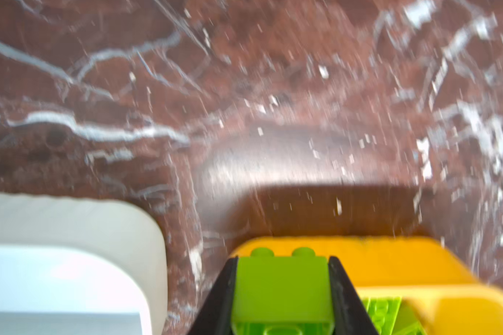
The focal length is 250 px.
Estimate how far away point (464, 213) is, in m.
0.235
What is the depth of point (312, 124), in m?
0.196
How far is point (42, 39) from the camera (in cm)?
16.3
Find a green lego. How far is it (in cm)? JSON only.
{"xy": [282, 319], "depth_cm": 7.0}
